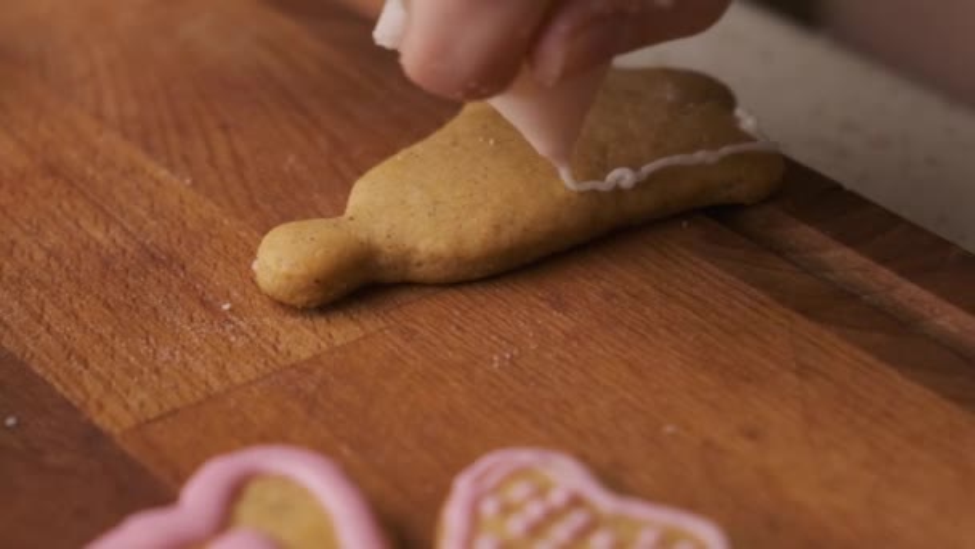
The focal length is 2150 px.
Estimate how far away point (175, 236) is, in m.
0.328
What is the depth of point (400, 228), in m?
0.318
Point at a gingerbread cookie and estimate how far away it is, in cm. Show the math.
Position in the image: (523, 195)
Opposite edges: (254, 267), (749, 127)
Apparent size = sqrt((749 - 254)^2 + (267 - 127)^2) = 514 px
Physical size ≈ 7.8 cm
Depth = focal length * physical size / apparent size = 2150 * 7.8 / 514 = 32.6 cm
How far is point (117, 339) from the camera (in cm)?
30.7
